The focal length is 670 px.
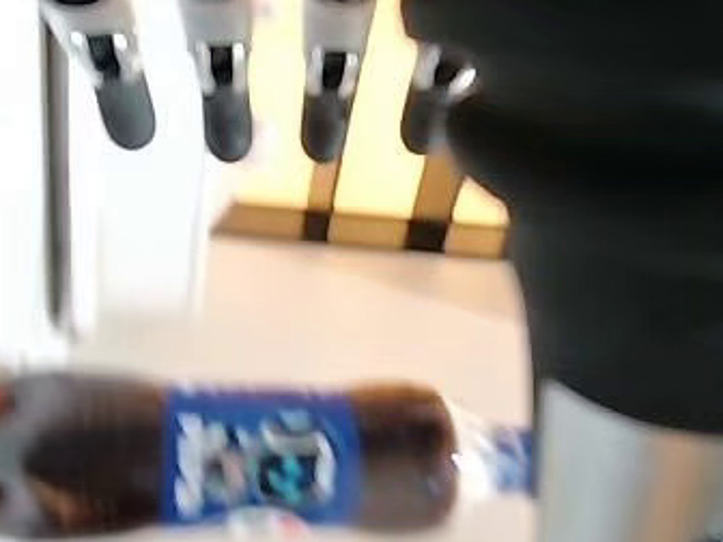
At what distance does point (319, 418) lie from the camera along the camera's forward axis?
0.821 feet

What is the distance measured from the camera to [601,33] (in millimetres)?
56

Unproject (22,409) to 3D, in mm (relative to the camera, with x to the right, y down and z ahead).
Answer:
(-120, 48, 225)

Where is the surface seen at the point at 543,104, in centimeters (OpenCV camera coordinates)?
(1.6, -1.5, 6.4)

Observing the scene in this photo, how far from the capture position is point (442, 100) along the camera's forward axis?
0.153 metres

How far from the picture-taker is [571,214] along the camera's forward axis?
0.216ft

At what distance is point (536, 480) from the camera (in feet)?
0.308

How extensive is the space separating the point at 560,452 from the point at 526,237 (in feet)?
0.099

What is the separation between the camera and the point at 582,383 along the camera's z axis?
0.078 metres

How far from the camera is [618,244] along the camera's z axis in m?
0.065

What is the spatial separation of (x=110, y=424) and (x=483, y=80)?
0.201 meters

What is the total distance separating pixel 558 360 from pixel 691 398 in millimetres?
14

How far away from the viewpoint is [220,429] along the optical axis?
0.237 meters

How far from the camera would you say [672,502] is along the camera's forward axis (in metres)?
0.079

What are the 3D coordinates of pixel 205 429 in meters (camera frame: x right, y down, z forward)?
(-0.057, 0.057, 0.236)

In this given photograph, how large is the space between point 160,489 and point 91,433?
0.102 feet

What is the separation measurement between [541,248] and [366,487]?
193 mm

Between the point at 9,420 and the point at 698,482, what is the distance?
217 mm
